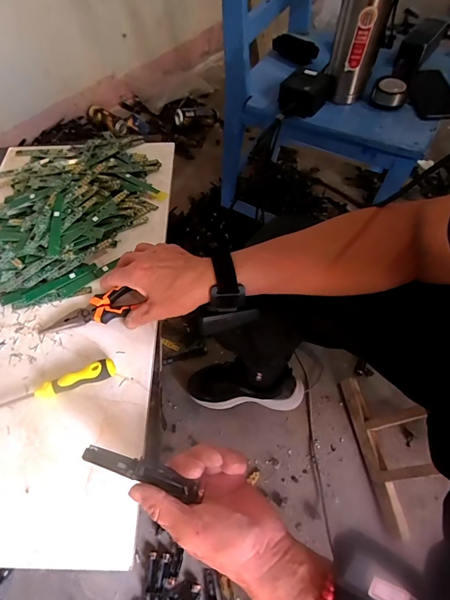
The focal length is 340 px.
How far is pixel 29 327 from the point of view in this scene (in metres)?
0.411

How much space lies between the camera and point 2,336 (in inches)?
15.84

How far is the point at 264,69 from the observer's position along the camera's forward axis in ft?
2.290

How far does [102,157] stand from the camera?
55.0 centimetres

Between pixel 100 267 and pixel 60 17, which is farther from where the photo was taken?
pixel 60 17

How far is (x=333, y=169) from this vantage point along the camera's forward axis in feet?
3.469

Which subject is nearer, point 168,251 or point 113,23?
point 168,251

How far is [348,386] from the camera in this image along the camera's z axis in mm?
797

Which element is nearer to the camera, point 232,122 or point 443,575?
point 443,575

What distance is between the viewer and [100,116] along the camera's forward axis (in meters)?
1.172

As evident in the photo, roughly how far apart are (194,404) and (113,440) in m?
0.459

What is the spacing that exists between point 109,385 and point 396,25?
4.672 feet

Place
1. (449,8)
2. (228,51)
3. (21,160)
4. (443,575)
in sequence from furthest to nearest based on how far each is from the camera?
(449,8), (228,51), (21,160), (443,575)

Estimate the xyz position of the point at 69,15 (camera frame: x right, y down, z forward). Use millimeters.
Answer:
(-458, -829, 991)

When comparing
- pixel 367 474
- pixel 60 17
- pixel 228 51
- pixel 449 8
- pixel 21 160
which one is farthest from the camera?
pixel 449 8

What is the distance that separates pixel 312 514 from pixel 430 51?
2.894 ft

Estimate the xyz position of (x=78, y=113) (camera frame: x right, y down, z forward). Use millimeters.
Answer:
(-519, -657, 1194)

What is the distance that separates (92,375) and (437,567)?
0.394 m

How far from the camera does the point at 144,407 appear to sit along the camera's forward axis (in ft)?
1.189

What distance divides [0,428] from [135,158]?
0.436 metres

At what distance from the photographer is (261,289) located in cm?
36.0

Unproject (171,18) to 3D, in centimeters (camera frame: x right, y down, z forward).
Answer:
(-19.1, -98.3, 120.2)

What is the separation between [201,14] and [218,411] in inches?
51.57
